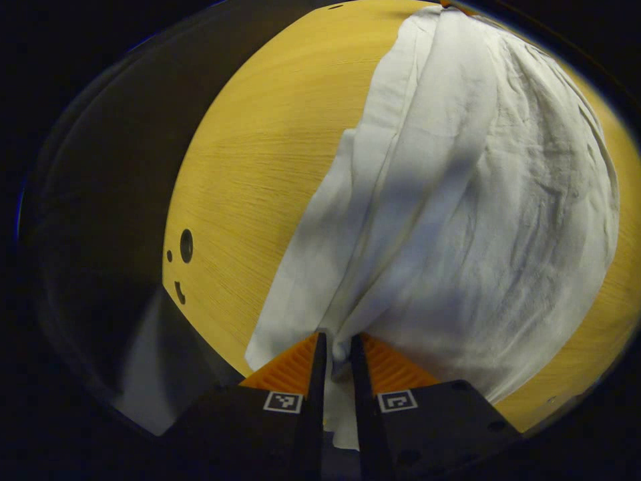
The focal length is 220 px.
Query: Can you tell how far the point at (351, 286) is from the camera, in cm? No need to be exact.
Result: The camera is 13 cm from the point at (351, 286).
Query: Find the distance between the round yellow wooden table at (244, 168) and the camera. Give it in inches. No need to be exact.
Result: 9 in from the camera.
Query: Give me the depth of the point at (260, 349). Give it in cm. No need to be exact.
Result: I'd say 18 cm.
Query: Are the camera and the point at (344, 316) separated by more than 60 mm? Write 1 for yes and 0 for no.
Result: 1
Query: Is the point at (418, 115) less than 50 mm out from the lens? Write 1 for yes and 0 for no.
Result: 0
